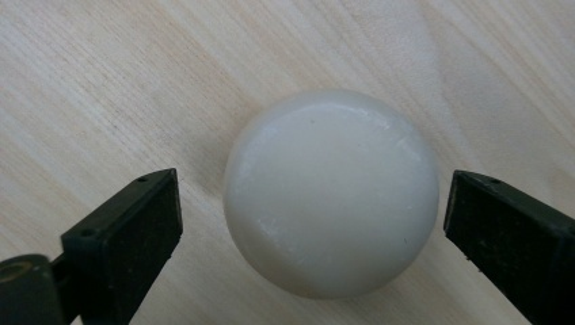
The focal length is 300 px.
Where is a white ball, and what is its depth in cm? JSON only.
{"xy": [330, 192], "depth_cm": 8.1}
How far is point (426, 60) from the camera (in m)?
0.113
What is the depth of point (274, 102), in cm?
11.6
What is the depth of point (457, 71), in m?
0.114
